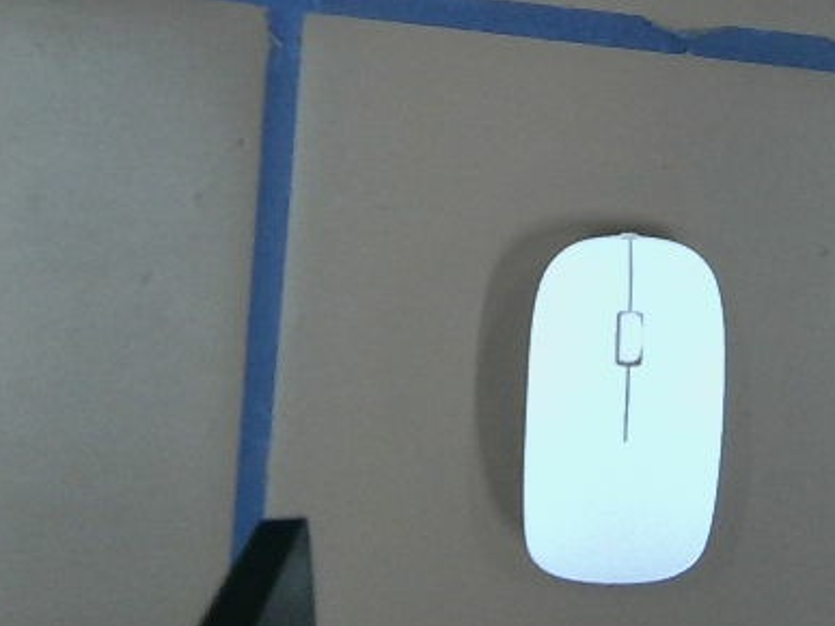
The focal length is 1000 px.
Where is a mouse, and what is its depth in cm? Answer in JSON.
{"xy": [628, 350], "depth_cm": 29.0}
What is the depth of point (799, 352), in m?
0.314
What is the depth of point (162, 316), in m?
0.311
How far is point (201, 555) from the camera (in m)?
0.329
